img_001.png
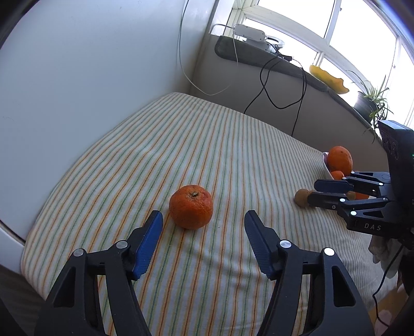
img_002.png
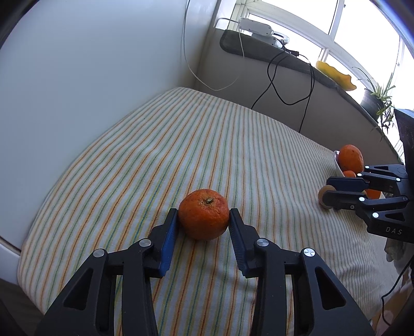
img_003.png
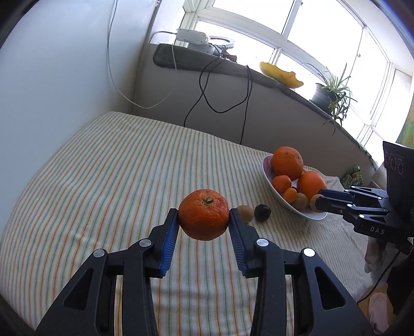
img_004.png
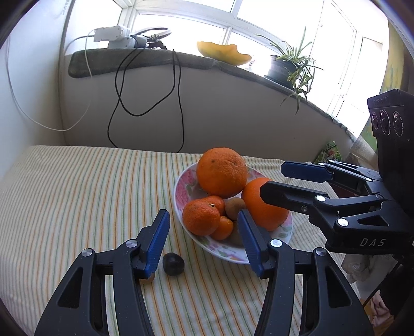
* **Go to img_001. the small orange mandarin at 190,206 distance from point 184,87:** 44.2 centimetres
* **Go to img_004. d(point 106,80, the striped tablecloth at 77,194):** 31.9 centimetres
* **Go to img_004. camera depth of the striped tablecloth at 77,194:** 17.4 centimetres
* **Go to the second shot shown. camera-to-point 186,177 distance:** 15.6 centimetres
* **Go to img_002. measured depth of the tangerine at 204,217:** 10.0 centimetres
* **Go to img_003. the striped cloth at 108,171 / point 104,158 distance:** 3.4 centimetres
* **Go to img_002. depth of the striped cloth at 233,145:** 21.9 centimetres
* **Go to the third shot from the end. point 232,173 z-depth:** 17.7 centimetres
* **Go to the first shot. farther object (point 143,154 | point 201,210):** point 143,154
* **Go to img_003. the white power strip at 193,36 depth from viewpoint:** 38.3 centimetres
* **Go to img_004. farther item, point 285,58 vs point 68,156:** point 285,58
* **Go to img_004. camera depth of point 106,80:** 31.2 centimetres
